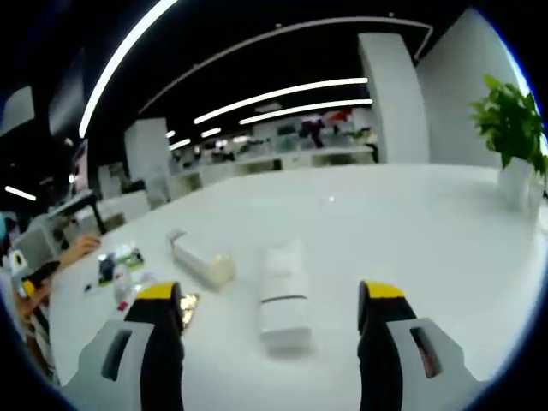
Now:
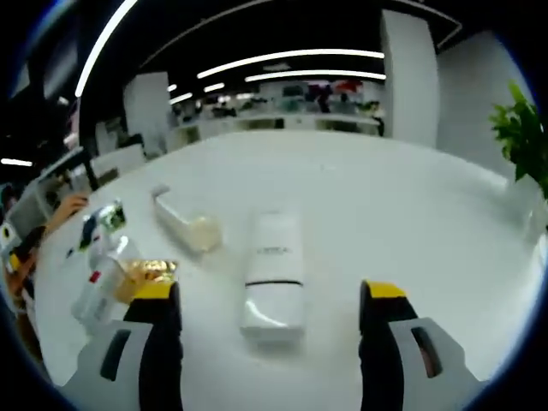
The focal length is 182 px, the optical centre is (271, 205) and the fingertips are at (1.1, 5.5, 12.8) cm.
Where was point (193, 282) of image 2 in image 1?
[215, 308]
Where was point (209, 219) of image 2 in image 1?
[225, 256]
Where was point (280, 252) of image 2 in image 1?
[287, 276]
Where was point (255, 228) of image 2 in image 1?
[265, 259]
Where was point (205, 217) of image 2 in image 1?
[222, 254]
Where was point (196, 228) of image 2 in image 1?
[214, 264]
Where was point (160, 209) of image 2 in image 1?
[179, 250]
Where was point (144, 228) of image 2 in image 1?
[164, 268]
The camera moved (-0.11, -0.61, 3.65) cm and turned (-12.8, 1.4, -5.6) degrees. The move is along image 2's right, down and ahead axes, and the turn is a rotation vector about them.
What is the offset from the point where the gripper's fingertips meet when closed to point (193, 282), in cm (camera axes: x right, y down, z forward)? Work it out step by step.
In image 1: (215, 308)
Lens distortion: too large to triangulate
Depth by eye ≈ 14.9 cm
Right of the camera ≈ -7.3 cm
Down from the camera ≈ 7.2 cm
From the fingertips = (right, down, depth) - fingertips = (-7.3, 7.2, 14.9) - (1.1, 5.5, 12.8) = (-8.4, 1.7, 2.1) cm
Between the fingers? no
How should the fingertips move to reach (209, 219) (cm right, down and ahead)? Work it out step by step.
In image 1: (225, 256)
Lens distortion: small
With the camera's turn undone = (225, 256) rotated by (12.8, -1.4, 5.6) degrees = (219, 210)
Disparity in x = 219 - 209 = 10 px
Pixels from centre = 219 - 271 = -52 px
Depth = (focal length · move right - pixels from centre · move ahead) / disparity = (182 · (-0.11) - (-52) · 3.65) / 10 = (-20.02 - (-189.8)) / 10 = 169.78 / 10 = 17.0 cm
Right of the camera ≈ -6.0 cm
Down from the camera ≈ 1.4 cm
From the fingertips = (right, down, depth) - fingertips = (-6.0, 1.4, 17.0) - (1.1, 5.5, 12.8) = (-7.1, -4.1, 4.2) cm
Between the fingers? no
